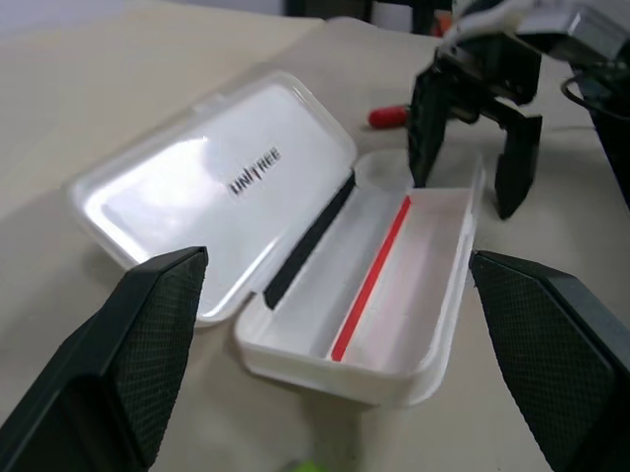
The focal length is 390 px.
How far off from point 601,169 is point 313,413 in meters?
0.308

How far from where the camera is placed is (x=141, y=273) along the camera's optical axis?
76mm

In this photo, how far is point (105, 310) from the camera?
0.066 metres

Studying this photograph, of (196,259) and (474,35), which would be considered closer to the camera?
(196,259)

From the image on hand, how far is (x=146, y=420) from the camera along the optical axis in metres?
0.065

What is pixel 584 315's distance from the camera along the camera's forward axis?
0.065 meters

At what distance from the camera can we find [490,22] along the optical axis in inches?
8.53

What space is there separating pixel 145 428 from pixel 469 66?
0.812ft

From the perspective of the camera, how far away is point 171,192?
0.594ft

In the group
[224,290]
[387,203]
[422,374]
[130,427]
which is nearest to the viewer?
[130,427]

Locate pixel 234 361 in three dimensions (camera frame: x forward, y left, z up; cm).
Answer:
(17.0, 3.5, -5.5)

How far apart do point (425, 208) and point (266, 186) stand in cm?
9.9

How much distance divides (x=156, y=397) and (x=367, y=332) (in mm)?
120

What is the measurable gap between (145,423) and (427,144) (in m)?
0.221

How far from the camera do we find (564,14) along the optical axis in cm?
17.9

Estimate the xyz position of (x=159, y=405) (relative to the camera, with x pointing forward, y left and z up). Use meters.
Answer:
(0.070, 0.028, -0.031)

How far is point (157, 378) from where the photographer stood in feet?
0.231

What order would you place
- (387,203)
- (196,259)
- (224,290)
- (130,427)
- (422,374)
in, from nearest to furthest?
(130,427), (196,259), (422,374), (224,290), (387,203)

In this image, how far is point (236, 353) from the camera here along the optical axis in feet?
0.567

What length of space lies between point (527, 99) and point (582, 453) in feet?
0.746

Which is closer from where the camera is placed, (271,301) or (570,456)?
(570,456)

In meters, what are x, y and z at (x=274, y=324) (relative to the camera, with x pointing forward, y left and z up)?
(0.186, 0.019, -0.042)

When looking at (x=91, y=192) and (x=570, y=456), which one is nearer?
(x=570, y=456)
